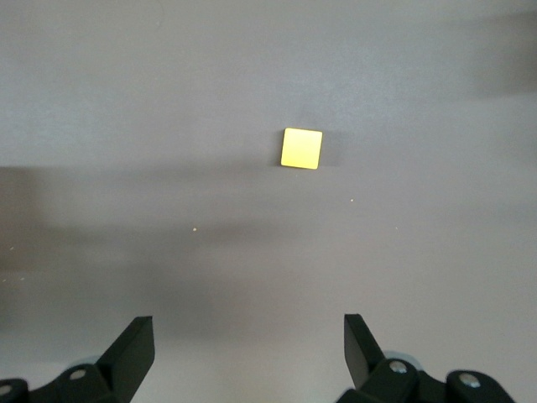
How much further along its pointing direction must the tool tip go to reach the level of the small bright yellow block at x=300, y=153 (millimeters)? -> 277 mm
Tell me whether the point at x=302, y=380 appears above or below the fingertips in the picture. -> below
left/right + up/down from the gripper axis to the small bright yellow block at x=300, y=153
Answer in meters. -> 0.053 m right and 0.094 m up
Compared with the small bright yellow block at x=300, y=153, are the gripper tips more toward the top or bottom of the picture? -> bottom
